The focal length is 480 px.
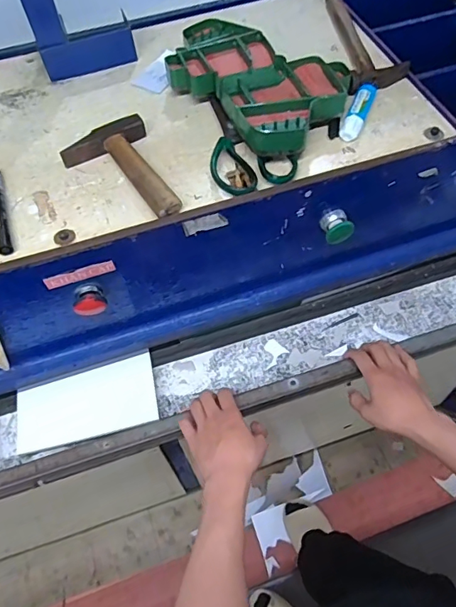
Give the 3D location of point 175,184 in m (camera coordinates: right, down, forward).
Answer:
(-0.064, -0.146, 0.581)

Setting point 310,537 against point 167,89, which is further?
point 310,537

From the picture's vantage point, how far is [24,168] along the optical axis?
2.010 ft

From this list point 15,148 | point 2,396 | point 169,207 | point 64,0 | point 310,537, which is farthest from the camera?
point 64,0

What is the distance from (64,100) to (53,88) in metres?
0.04

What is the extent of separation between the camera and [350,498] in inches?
55.74

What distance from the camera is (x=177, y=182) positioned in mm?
582

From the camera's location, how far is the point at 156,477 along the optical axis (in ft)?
5.13

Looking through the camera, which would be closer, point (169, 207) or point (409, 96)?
point (169, 207)

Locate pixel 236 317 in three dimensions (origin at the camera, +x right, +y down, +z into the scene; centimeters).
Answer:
(1.3, 2.2, 72.8)

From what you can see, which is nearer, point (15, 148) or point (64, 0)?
point (15, 148)

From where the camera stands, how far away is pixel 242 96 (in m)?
0.60

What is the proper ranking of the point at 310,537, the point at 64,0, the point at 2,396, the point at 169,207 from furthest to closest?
the point at 64,0
the point at 310,537
the point at 2,396
the point at 169,207

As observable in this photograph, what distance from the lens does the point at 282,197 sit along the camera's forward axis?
561 millimetres

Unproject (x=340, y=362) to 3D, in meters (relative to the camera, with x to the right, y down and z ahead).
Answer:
(0.166, 0.087, 0.703)

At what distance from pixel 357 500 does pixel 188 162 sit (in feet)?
3.93

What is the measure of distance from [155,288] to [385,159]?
1.066ft

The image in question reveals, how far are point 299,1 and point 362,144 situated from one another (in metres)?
0.36

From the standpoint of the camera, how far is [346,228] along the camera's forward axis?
60.6cm

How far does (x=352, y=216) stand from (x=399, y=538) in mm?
1242

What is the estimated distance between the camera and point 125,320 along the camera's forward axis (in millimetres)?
674

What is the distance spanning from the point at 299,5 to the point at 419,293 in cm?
51.0

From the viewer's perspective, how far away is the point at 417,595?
0.59 m
